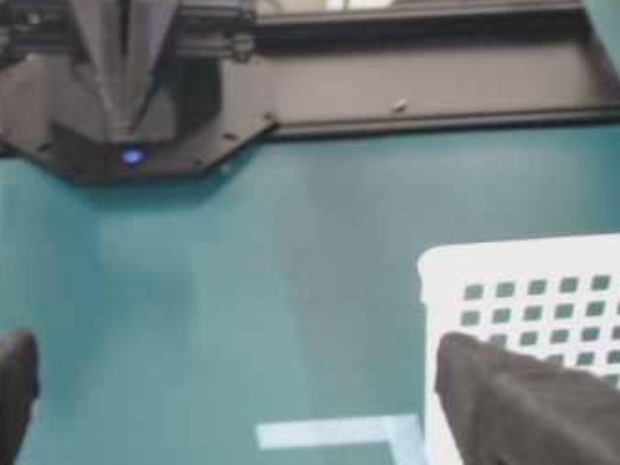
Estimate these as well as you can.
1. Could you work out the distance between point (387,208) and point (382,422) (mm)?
197 millimetres
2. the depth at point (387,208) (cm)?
79.3 centimetres
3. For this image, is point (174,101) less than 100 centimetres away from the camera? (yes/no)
yes
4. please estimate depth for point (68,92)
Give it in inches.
31.2 inches
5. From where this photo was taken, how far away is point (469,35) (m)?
0.992 metres
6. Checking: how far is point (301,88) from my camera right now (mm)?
914 millimetres
